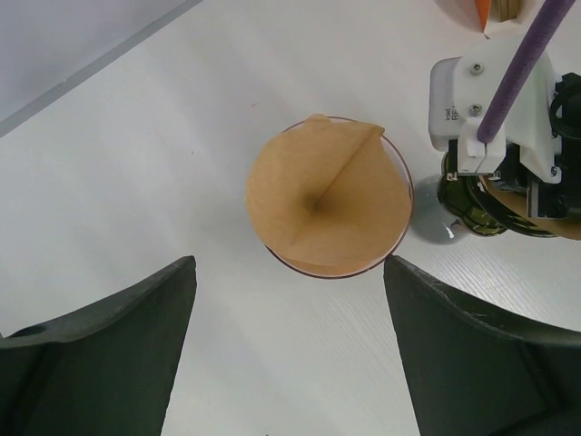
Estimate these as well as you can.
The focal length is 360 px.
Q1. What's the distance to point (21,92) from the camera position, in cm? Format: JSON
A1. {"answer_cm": 48}

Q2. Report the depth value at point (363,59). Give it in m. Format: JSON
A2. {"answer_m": 0.48}

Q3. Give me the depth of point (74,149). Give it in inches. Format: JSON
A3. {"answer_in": 19}

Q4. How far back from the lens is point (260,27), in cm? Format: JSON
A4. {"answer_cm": 50}

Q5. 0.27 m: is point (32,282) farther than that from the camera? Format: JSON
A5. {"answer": true}

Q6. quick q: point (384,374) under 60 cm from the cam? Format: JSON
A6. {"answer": true}

